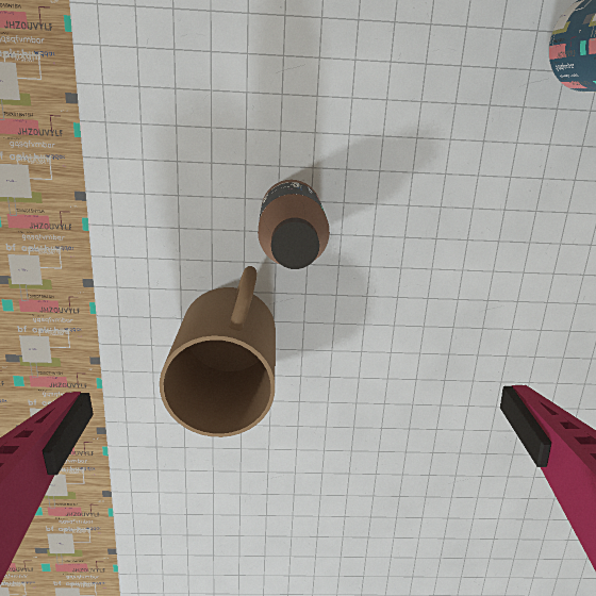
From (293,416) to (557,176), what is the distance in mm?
307

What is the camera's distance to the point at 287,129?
418 millimetres

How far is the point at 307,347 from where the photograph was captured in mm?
483

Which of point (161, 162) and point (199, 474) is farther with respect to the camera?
point (199, 474)

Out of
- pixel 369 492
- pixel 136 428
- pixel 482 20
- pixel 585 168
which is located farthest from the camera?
pixel 369 492

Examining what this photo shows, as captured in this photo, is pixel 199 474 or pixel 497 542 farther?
pixel 497 542

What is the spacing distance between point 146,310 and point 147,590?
321 mm

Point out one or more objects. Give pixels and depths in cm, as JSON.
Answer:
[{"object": "mug", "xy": [221, 370], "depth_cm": 48.3}, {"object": "bottle", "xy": [293, 225], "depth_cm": 33.0}]

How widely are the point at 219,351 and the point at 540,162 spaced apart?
0.308 m

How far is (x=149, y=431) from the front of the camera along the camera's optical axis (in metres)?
0.508

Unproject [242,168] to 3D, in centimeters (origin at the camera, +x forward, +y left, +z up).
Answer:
(42.7, 4.4, 10.2)

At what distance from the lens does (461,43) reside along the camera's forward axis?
401mm

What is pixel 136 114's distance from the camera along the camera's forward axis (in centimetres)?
41.0

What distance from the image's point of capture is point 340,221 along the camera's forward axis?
0.444 meters

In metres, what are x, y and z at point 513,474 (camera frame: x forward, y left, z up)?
(0.540, -0.214, -0.175)

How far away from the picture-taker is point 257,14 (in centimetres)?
38.9

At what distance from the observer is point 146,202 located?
17.07 inches

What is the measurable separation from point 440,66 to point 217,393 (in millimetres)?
308
